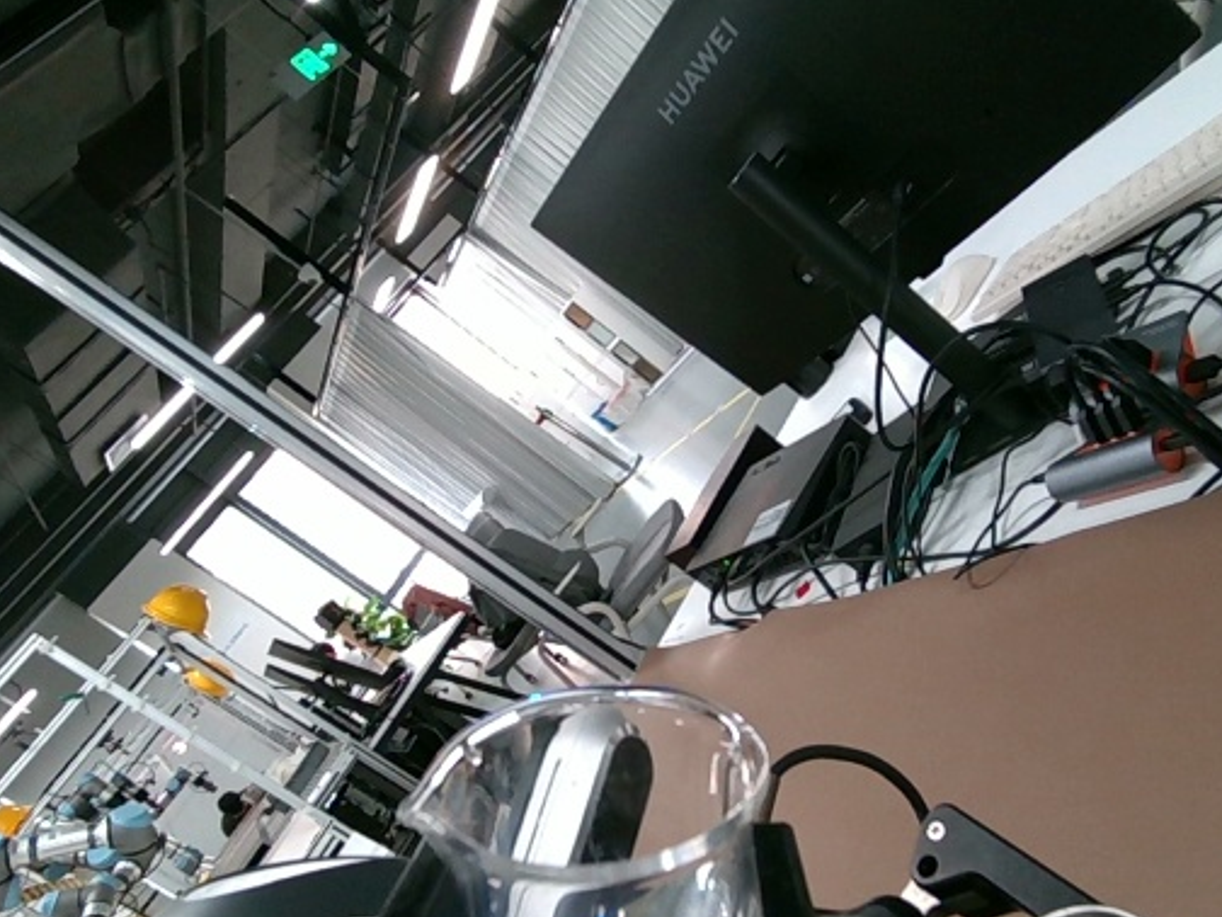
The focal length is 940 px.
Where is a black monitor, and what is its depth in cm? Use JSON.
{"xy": [876, 83], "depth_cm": 74.3}
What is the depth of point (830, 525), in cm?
97.4
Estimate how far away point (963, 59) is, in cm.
71.1
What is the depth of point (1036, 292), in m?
0.840
